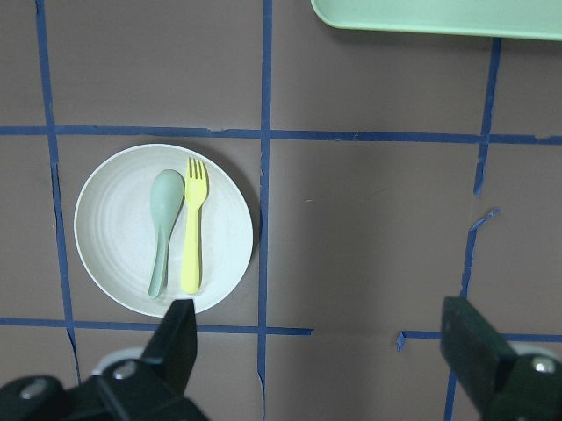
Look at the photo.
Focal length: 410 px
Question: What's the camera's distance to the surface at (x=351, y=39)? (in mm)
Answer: Depth: 425 millimeters.

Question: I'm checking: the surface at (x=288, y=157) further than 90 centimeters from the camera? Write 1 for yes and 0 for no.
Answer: 0

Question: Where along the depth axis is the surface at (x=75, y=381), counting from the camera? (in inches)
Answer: Somewhere near 20.6 inches.

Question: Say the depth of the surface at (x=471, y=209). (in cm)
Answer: It's roughly 46.2 centimeters from the lens.

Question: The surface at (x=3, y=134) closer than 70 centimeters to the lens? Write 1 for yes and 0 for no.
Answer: 1

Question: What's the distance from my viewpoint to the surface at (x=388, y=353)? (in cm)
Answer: About 50.4 centimeters from the camera.

